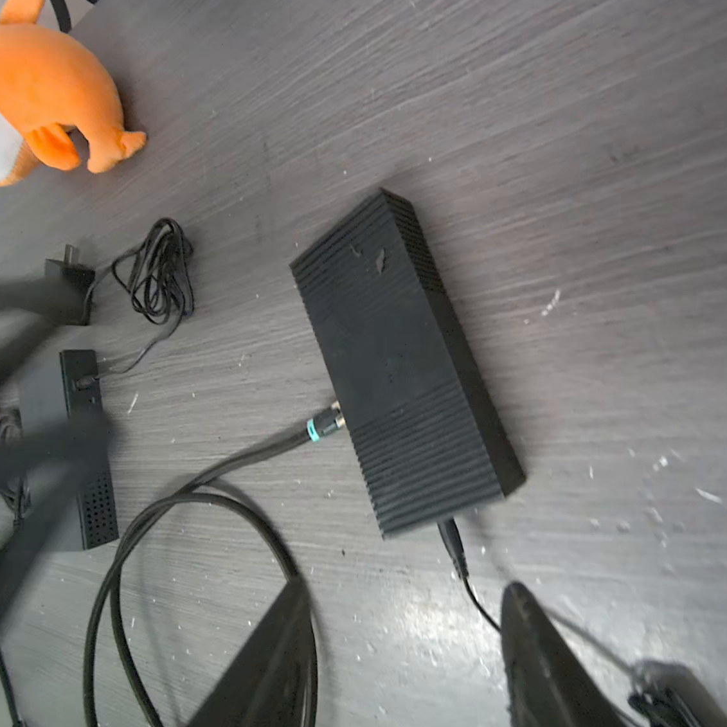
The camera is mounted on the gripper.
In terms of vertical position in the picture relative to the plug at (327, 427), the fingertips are further down.
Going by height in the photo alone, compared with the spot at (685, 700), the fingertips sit higher.
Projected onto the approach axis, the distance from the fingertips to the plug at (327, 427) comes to 13 cm.
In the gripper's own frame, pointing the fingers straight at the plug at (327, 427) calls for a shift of 4 cm left and 5 cm down.
